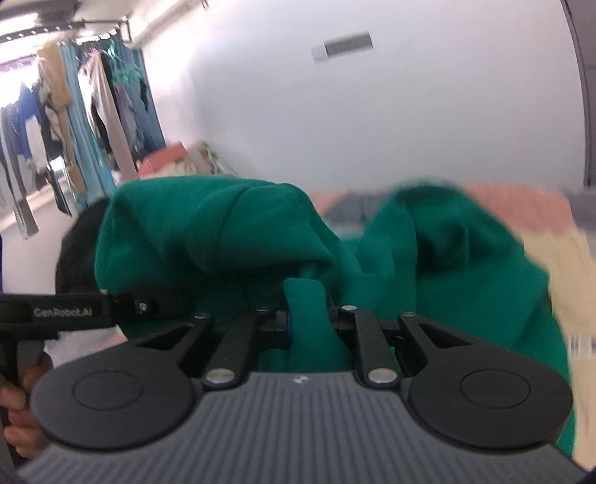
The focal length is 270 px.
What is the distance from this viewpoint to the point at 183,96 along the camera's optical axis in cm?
172.2

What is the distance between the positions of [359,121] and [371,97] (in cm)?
16.3

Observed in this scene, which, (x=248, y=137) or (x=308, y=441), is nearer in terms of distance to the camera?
(x=308, y=441)

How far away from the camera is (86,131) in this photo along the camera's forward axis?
1090 millimetres

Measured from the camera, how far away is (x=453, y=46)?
1062 mm

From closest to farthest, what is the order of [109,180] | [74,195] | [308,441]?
[308,441] → [74,195] → [109,180]

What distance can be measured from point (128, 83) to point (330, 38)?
1263mm

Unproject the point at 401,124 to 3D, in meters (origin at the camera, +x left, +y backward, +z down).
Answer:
(-0.548, -1.388, -0.581)

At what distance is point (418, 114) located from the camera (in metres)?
1.325

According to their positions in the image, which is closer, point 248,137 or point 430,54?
point 430,54

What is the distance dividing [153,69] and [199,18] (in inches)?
22.97

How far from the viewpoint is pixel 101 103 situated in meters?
1.133

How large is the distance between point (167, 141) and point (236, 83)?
802mm

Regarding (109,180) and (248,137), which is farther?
(248,137)

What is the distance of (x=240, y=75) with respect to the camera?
1528mm

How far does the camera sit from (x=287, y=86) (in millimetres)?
1485

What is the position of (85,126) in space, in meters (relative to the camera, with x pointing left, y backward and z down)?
(1.205, -1.090, -0.571)

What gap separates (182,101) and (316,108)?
1023mm

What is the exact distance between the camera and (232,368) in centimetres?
5.8

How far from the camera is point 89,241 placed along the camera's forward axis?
49.9cm

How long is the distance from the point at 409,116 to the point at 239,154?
3.694 feet

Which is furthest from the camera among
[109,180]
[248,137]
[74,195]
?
[248,137]

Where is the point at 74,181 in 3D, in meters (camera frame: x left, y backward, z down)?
(1.211, -1.068, -0.253)
